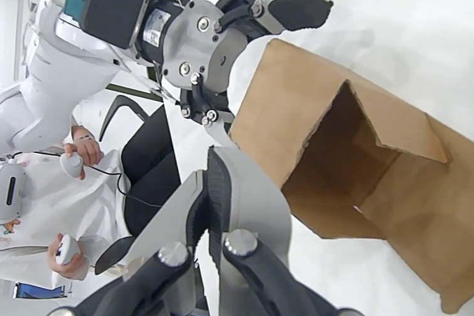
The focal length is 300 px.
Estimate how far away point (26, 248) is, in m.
0.821
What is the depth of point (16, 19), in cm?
544.4
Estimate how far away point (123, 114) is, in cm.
105.6
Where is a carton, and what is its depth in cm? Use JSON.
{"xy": [360, 163], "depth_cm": 22.3}
